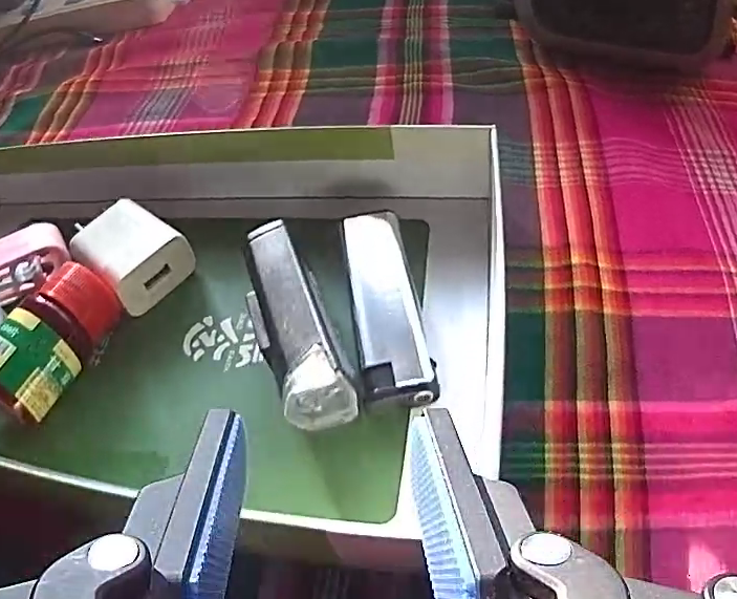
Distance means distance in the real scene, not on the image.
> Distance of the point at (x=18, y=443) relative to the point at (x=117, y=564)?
~0.149 meters.
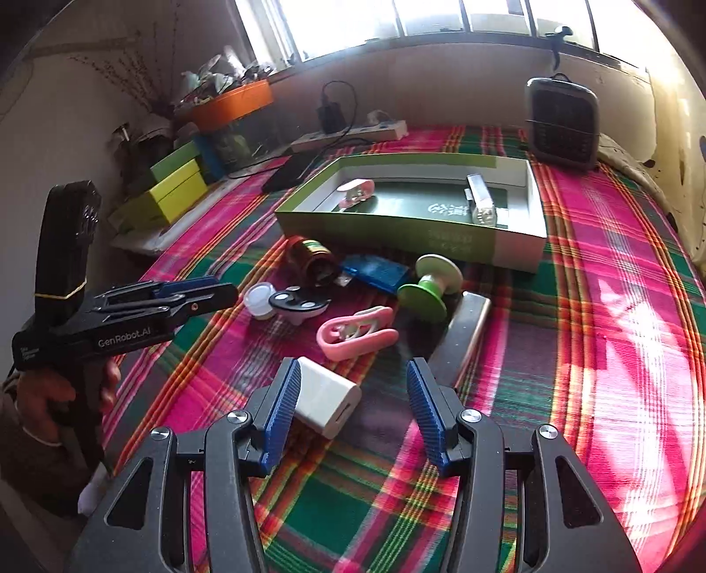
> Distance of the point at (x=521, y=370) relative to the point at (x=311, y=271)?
~0.155 meters.
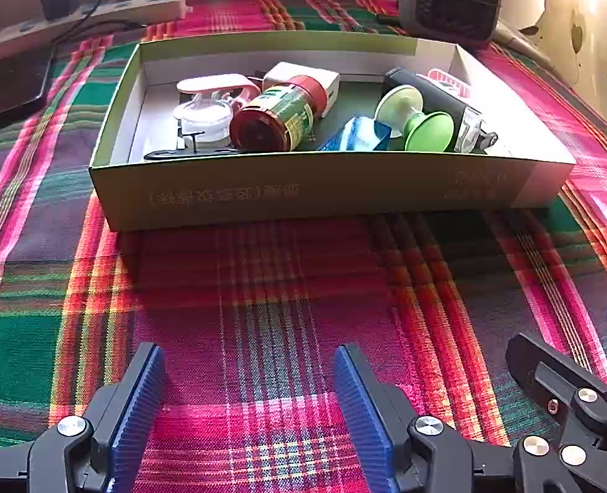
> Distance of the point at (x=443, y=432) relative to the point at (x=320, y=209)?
~0.107 meters.
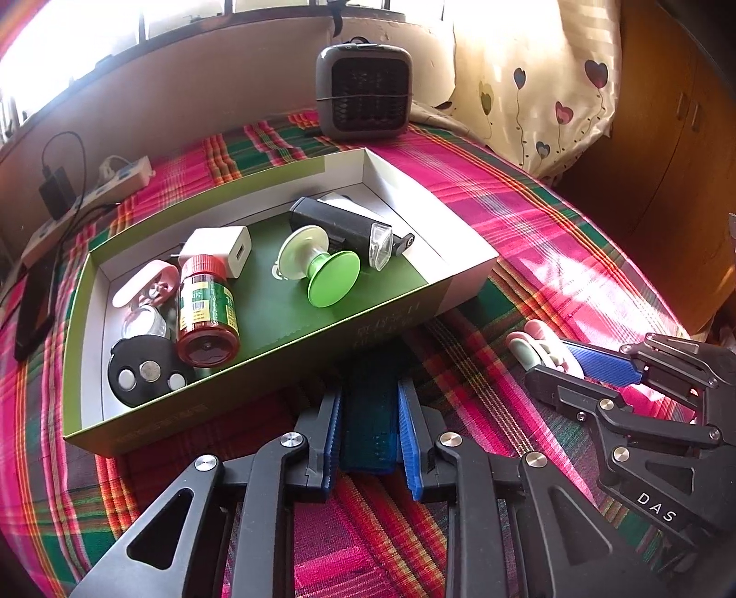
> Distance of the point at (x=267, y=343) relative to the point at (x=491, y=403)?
~0.116 meters.
